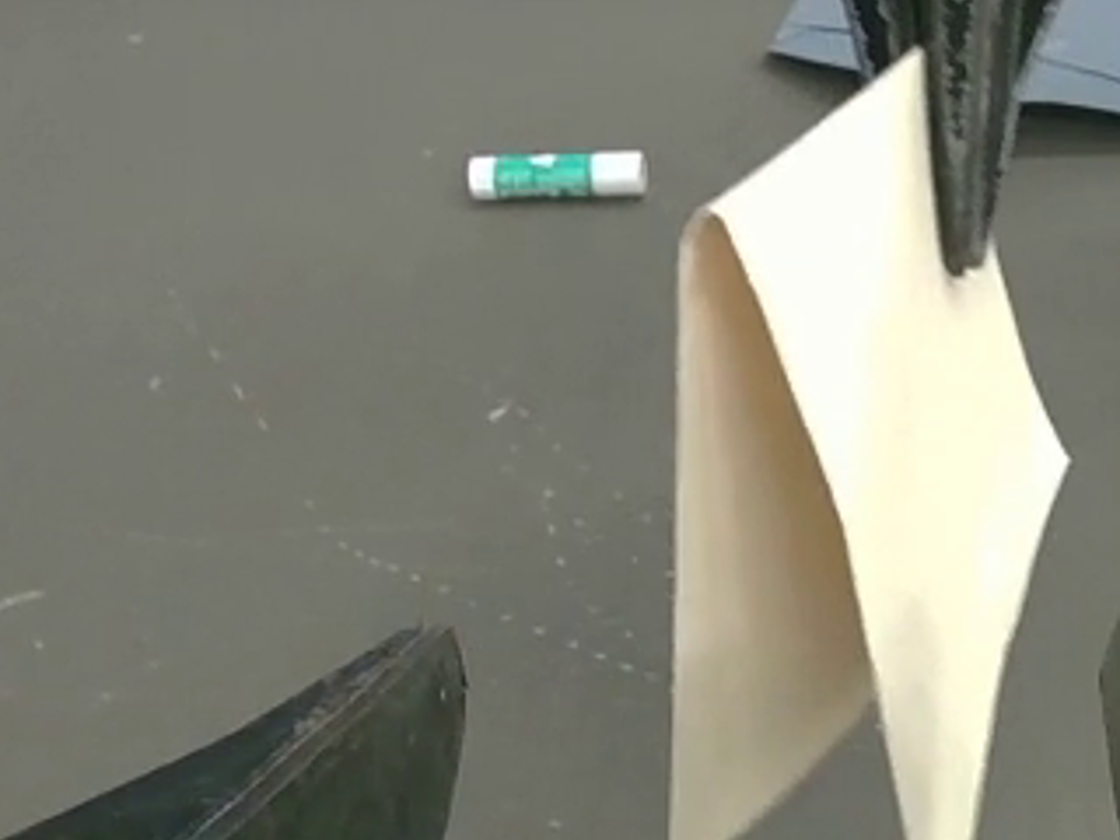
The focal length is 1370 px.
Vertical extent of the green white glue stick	1.8 cm.
